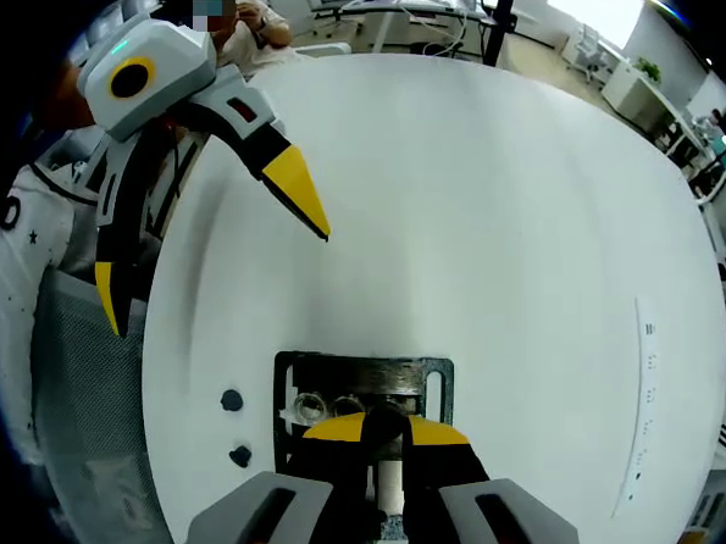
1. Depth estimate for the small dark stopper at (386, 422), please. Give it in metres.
0.111
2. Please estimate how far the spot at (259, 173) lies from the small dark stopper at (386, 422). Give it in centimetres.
14.0
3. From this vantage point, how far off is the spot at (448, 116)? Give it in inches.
10.8
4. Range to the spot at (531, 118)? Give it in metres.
0.276
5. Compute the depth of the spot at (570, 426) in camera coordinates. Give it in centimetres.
14.8
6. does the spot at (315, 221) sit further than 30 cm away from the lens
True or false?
false
